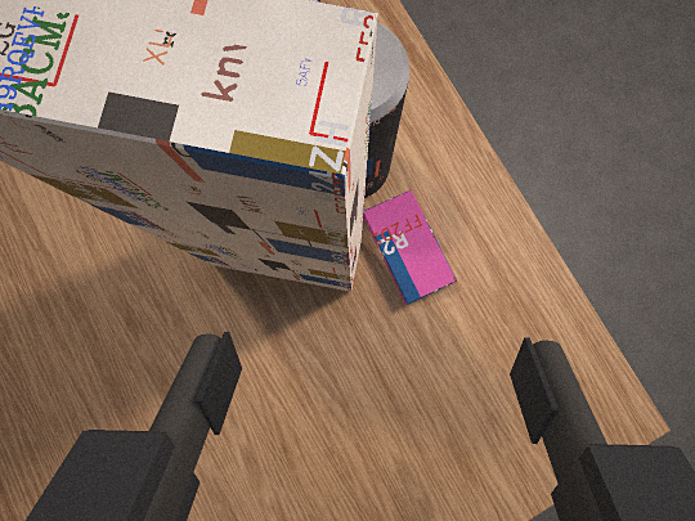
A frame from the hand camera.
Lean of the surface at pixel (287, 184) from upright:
0°
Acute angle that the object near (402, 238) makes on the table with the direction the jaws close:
64°
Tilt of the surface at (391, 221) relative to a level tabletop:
0°
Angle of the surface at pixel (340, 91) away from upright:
90°
